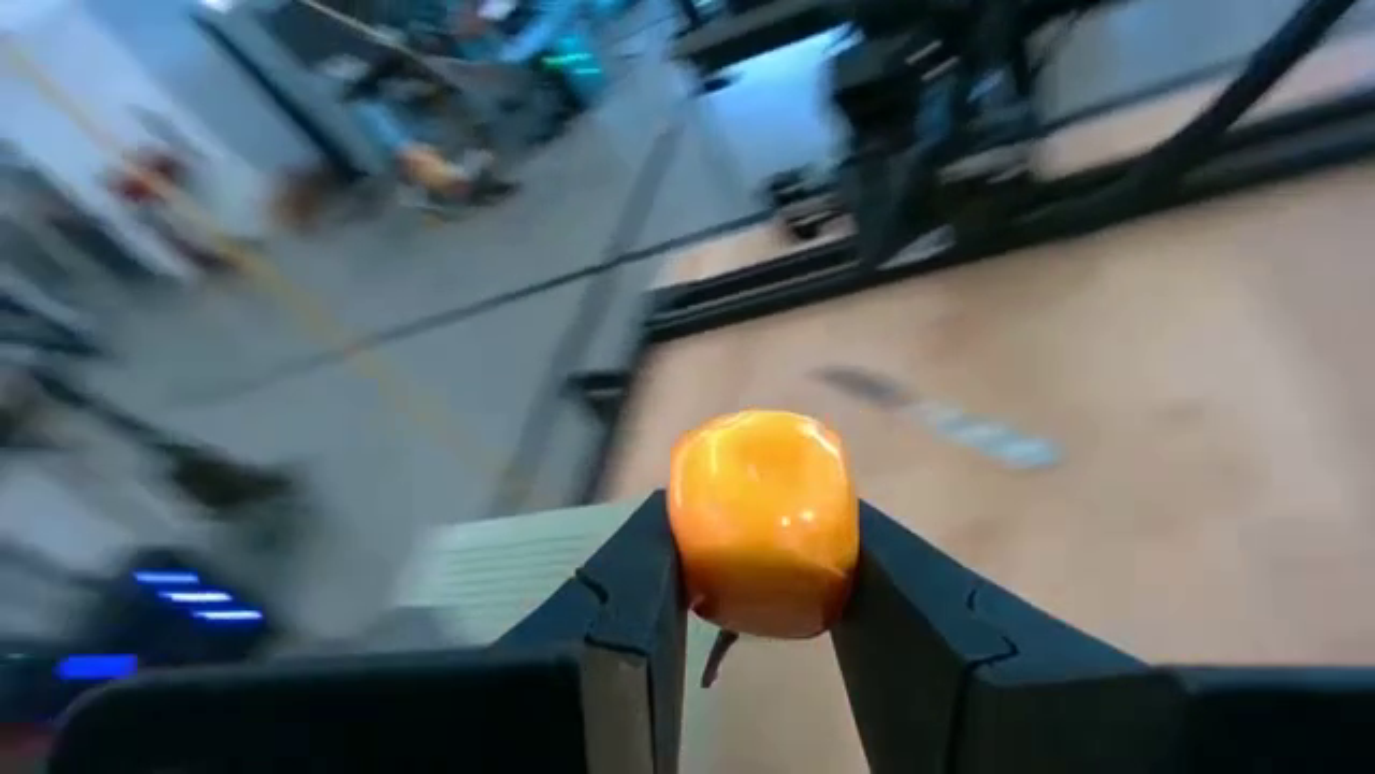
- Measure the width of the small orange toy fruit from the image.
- 2.3 centimetres
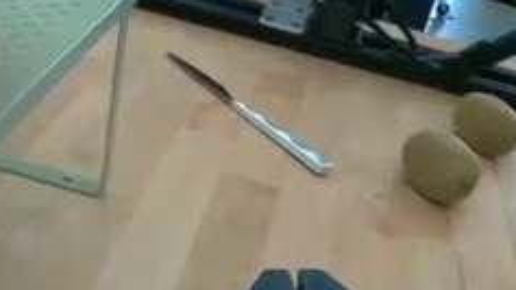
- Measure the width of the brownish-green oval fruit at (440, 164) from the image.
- 6.6 centimetres
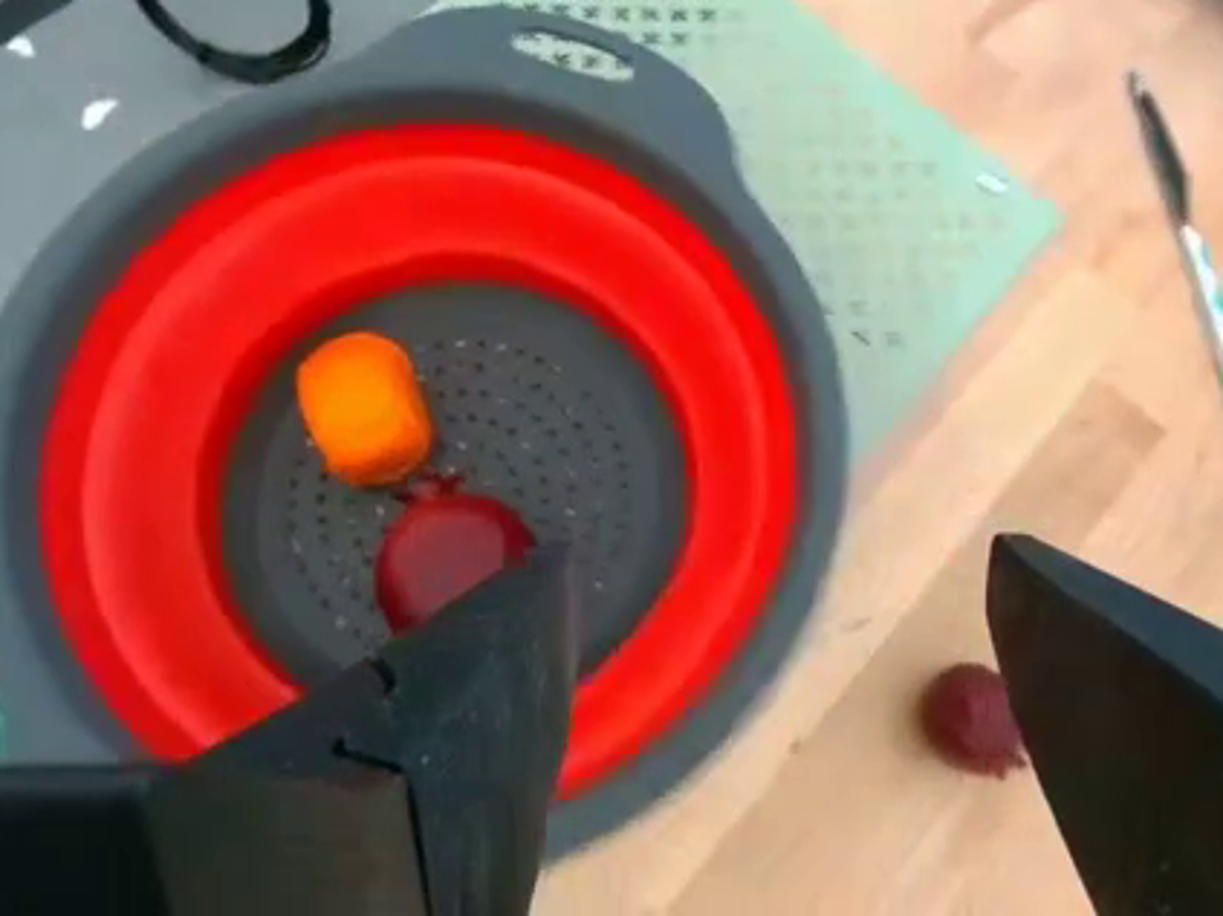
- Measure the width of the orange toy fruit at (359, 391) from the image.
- 3.2 centimetres
